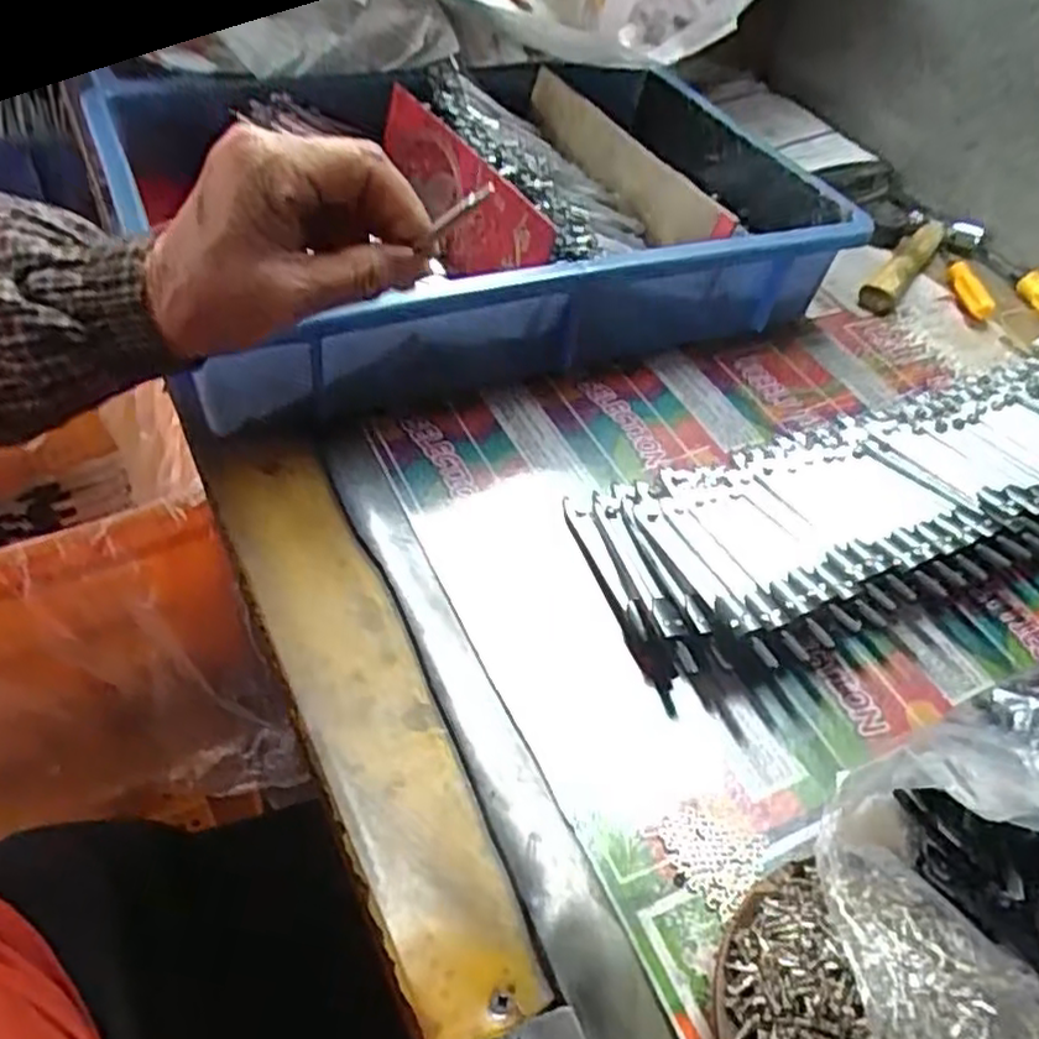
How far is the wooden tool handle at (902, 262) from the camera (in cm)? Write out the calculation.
Endpoints: (937, 220), (867, 312)
Physical size ≈ 8.8 cm
Size in the image = √((937 - 867)² + (312 - 220)²) = 116 px
Focal length ≈ 840 px
Depth = focal length · physical size / size in the image = 840 · 8.8 / 116 = 63.7 cm
